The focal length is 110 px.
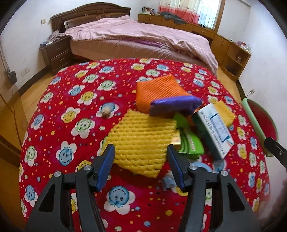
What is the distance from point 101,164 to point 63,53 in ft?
5.967

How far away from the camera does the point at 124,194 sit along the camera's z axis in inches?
4.32

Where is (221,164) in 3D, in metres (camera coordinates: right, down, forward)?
(0.135, 0.079, 0.139)

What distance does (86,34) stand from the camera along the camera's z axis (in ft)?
3.267

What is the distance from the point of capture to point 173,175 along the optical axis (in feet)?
0.283

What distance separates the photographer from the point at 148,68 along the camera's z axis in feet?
0.949

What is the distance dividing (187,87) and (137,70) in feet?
0.456

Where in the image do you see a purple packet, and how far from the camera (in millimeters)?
[176,104], 134 millimeters

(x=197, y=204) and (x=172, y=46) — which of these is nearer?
(x=197, y=204)

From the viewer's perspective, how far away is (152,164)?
0.112 meters

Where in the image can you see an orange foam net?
[158,91]

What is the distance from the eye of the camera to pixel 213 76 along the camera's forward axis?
32.7 centimetres

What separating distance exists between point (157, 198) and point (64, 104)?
9.07 inches

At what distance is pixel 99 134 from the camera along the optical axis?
6.07 inches

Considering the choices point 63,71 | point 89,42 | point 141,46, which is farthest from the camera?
point 89,42

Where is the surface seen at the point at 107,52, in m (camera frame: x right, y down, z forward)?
(-0.373, -0.692, 0.974)

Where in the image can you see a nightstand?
(55,55)

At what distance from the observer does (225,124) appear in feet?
0.559

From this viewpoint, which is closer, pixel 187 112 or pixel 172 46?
pixel 187 112

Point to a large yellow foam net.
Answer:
[141, 139]

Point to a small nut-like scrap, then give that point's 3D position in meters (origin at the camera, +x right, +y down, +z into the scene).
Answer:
[106, 113], at (-0.059, -0.007, 0.174)

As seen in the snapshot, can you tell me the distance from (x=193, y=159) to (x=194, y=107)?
0.252ft
